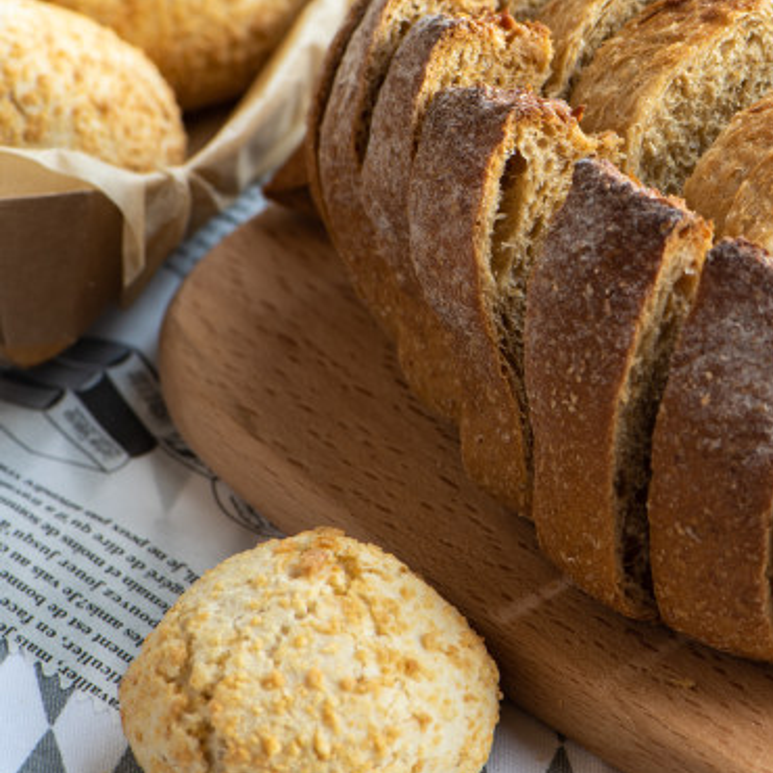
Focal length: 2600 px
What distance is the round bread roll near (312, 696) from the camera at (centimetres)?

40.4 centimeters

